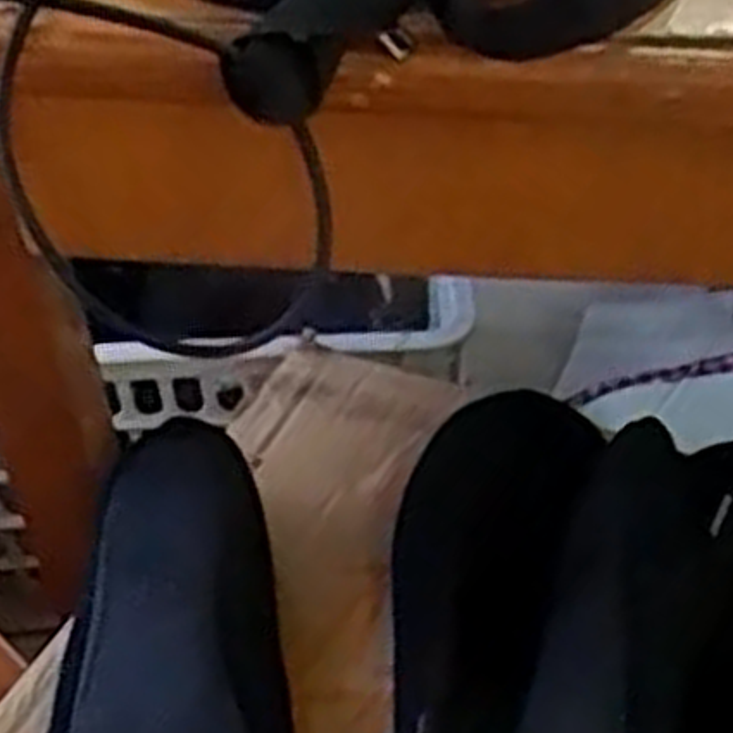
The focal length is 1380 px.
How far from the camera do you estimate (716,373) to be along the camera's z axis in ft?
3.43

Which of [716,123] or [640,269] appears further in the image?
[640,269]

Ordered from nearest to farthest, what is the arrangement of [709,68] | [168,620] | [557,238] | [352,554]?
[709,68]
[557,238]
[168,620]
[352,554]

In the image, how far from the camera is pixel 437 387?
0.79 meters

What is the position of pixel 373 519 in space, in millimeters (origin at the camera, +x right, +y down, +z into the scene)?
(4, 79, 707)

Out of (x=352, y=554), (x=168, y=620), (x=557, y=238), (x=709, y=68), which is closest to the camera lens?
(x=709, y=68)

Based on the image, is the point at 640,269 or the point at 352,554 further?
the point at 352,554

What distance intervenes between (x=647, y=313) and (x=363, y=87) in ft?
2.46

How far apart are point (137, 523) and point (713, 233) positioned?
0.30 m

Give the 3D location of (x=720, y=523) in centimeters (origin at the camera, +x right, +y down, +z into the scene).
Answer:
(15.4, 6.8, 58.8)

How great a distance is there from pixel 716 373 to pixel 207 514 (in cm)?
53.4

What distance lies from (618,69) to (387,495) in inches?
11.46

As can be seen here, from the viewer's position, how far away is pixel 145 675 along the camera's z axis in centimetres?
62.1

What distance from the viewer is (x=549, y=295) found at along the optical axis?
1.25m

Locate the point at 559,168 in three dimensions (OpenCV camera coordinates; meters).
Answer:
(0.072, -0.074, 0.518)

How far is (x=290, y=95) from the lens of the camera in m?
0.48

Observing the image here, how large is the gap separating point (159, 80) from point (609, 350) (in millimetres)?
784

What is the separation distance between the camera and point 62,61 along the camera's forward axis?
1.735 ft

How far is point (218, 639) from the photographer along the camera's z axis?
602 mm

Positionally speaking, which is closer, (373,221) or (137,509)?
(373,221)

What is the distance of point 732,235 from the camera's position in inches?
21.11

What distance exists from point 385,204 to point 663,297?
699mm

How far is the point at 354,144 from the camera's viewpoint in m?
0.53
